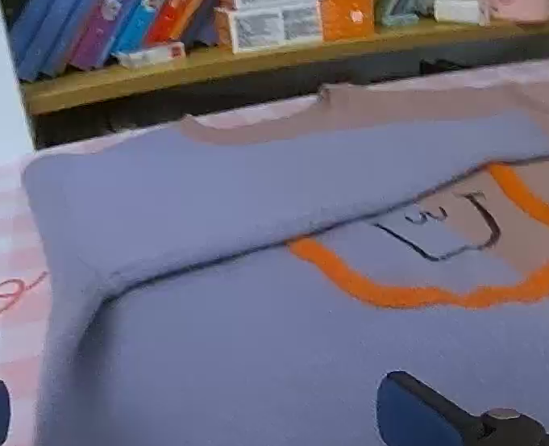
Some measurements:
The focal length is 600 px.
(1) Which is at less depth: point column 164, row 217 or the bookshelf seen at column 275, row 57? Don't guess: give 'can't see it' if it isn't shown.
Solution: Point column 164, row 217 is closer.
(2) What's the distance from my viewpoint to point column 94, row 129?
Solution: It's roughly 534mm from the lens.
(3) From where this photo was taken, how far away is point column 529, row 235?
Solution: Close to 265mm.
